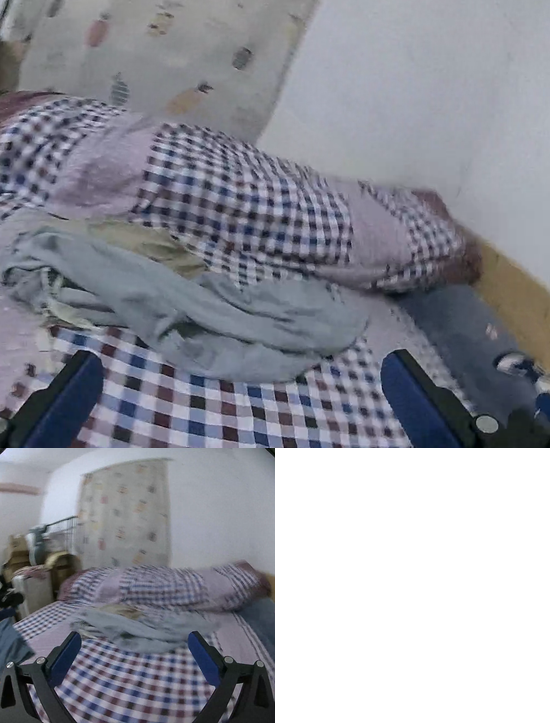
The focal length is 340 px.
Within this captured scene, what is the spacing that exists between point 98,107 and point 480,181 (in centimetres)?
173.9

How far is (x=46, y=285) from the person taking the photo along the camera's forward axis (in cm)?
45.5

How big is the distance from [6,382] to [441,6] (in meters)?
1.988

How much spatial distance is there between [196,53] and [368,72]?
0.720 metres

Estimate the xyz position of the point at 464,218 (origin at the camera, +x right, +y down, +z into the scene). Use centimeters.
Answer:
(97.4, -4.9, 151.6)

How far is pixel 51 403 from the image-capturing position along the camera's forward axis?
0.211 feet

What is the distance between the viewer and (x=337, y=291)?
3.504ft

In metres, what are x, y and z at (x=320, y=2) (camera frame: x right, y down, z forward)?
(0.215, -0.937, 1.182)

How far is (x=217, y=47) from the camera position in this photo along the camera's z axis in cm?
120.0

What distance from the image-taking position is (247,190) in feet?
3.124

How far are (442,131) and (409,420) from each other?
1.702 metres

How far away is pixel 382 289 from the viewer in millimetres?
1174

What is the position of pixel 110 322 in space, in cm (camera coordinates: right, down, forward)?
(-27.7, 16.4, 49.8)

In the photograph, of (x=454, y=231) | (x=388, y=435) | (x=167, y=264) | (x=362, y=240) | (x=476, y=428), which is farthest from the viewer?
(x=454, y=231)

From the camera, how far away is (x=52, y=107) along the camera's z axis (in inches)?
32.53

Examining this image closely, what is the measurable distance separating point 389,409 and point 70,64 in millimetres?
1580

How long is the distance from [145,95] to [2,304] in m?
1.032

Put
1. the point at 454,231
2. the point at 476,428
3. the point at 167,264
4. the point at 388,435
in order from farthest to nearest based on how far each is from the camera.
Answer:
the point at 454,231, the point at 167,264, the point at 388,435, the point at 476,428

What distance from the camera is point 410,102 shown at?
4.619 ft

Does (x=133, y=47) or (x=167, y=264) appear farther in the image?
(x=133, y=47)

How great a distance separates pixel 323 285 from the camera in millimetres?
1025

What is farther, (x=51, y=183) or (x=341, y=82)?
(x=341, y=82)

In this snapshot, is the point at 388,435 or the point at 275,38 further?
the point at 275,38
